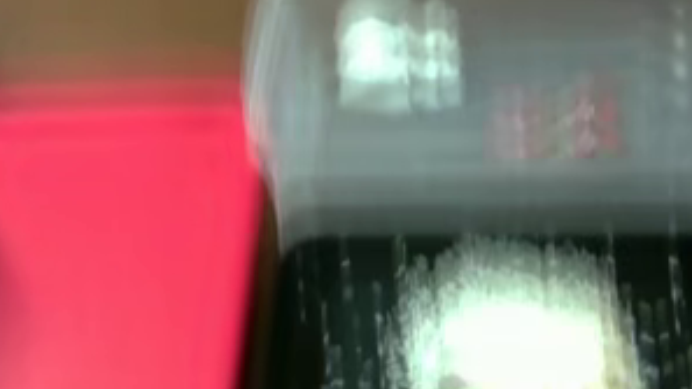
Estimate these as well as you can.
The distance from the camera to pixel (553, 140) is 51 cm.
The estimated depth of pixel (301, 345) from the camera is 45 cm.
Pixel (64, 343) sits 46 cm from the camera.
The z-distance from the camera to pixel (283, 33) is 50 cm.
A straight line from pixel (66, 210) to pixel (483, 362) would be 30 cm long.
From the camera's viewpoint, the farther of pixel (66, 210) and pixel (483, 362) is pixel (66, 210).
